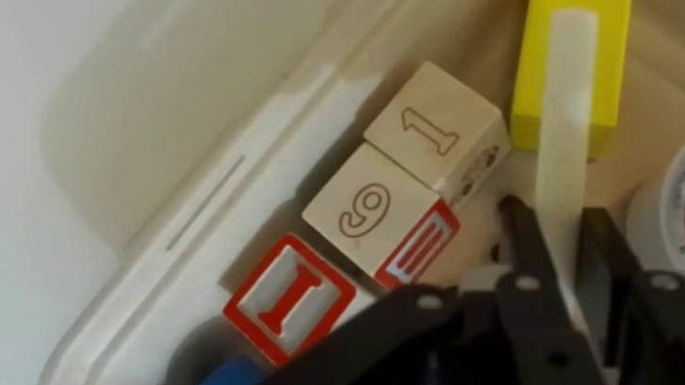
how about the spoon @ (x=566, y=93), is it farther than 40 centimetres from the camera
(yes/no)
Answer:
No
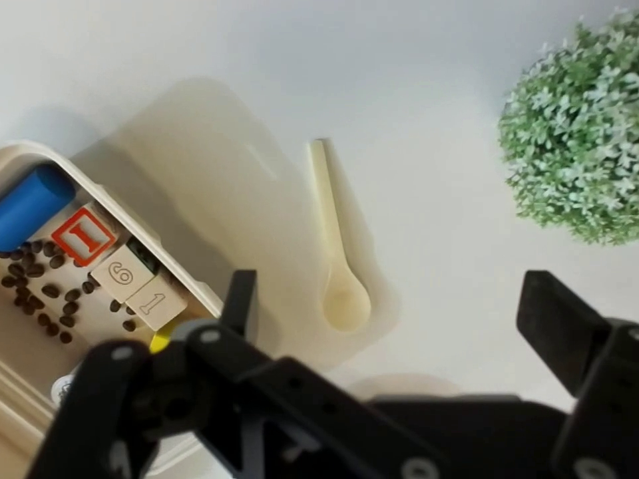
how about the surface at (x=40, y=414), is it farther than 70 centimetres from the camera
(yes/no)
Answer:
No
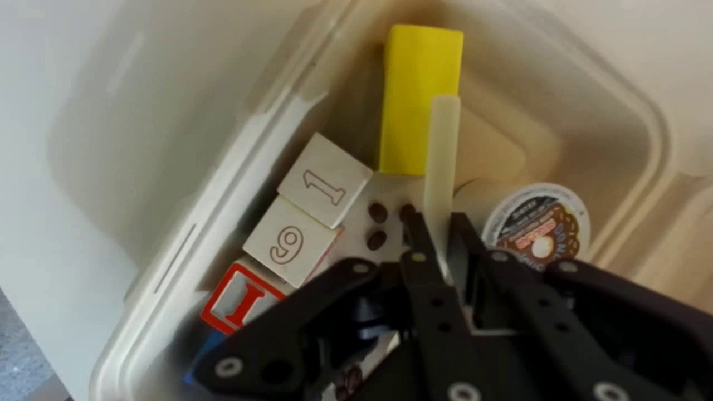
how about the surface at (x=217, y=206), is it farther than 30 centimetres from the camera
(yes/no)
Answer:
No
